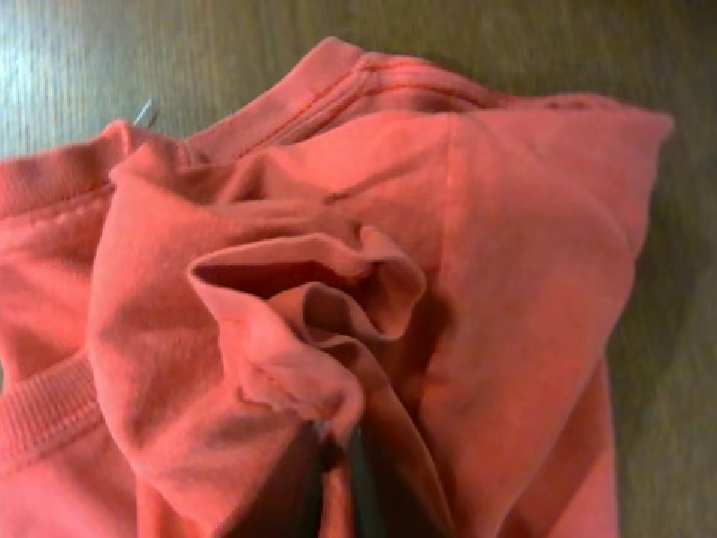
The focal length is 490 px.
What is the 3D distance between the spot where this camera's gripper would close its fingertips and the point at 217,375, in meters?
0.029

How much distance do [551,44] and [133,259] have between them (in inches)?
6.08

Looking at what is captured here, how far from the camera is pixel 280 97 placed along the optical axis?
15.5 cm

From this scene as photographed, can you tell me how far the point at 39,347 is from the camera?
0.127m

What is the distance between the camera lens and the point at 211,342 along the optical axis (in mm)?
104

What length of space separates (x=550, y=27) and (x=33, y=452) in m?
0.206

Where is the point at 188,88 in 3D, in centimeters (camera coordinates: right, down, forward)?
(-5.7, -6.0, 15.8)

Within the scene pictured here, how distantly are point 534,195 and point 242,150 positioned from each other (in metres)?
0.089

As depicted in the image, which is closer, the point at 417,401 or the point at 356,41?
the point at 417,401

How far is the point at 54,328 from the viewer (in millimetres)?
127

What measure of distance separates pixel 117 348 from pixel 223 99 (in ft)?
0.308

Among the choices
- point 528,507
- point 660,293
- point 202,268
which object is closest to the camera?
point 202,268

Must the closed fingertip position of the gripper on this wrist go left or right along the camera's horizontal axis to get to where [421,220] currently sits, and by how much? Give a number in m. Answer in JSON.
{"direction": "right", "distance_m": 0.019}

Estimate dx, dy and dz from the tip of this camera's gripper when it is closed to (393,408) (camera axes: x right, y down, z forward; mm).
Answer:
(13, -3, 15)

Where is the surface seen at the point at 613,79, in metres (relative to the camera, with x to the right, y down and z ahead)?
(0.088, -0.065, 0.170)

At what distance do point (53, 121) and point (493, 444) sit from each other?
0.163m

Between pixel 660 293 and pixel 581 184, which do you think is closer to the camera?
pixel 581 184

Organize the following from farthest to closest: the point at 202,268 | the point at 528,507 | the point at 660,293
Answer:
the point at 660,293 > the point at 528,507 > the point at 202,268

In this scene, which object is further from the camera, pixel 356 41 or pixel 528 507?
pixel 356 41

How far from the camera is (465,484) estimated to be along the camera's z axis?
113 mm

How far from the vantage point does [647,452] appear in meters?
0.151

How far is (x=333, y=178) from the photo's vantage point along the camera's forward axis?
0.382 feet

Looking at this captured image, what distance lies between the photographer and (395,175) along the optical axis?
0.113m

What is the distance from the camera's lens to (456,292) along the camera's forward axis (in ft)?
0.370

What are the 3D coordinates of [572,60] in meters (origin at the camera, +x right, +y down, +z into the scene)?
(0.074, -0.072, 0.170)

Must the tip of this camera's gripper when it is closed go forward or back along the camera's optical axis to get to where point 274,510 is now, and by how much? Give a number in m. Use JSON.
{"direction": "back", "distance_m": 0.035}

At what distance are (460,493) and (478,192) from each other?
0.228ft
